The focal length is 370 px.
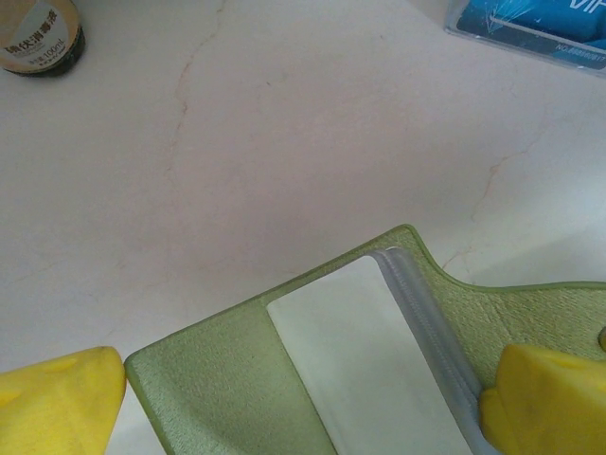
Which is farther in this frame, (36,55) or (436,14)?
(436,14)

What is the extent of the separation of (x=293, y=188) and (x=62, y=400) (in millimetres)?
134

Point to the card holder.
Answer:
(227, 379)

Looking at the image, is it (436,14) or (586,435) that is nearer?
(586,435)

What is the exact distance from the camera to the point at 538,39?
190 mm

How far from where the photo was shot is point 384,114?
0.192 metres

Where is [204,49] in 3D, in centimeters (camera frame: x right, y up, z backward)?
(-5.0, 8.8, -18.4)

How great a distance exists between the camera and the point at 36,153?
0.177 m

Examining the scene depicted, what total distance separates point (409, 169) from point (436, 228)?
34 millimetres

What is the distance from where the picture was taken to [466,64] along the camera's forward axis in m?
0.196

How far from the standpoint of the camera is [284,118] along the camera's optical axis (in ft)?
0.616

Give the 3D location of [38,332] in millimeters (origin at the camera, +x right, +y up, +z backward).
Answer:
(-127, -51, -177)

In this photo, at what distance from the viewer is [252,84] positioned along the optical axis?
18.6 centimetres

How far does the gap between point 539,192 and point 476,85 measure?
0.067m

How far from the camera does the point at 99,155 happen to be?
0.180 m

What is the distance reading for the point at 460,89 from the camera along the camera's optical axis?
7.70 inches

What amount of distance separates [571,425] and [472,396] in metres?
0.046
